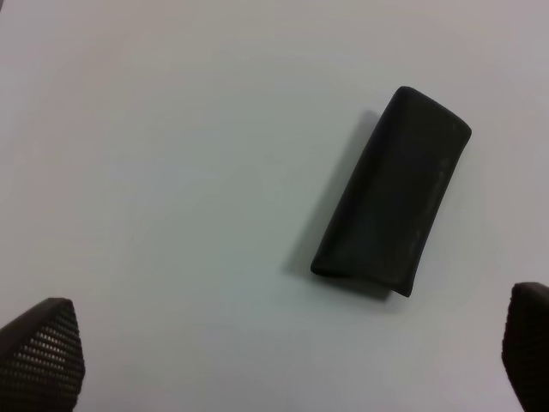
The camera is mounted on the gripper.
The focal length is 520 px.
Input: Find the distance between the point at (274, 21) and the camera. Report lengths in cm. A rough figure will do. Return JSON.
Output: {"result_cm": 54}
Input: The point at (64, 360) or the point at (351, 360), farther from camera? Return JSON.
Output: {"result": "point at (351, 360)"}
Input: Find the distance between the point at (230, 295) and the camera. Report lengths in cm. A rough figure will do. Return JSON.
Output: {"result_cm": 38}
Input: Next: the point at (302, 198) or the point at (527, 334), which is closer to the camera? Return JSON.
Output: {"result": "point at (527, 334)"}
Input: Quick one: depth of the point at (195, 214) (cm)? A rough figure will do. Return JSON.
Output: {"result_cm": 42}
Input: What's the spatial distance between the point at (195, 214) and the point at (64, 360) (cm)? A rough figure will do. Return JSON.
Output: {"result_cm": 31}
